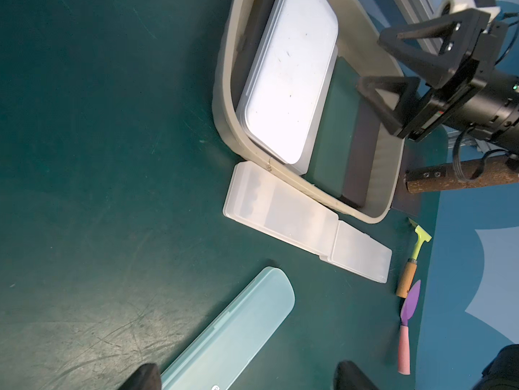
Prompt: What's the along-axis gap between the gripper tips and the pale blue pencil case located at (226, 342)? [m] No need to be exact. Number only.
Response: 0.14

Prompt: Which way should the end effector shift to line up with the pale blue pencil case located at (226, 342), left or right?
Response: left

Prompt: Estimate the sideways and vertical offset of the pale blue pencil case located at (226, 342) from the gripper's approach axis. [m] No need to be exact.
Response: left by 0.03, down by 0.17

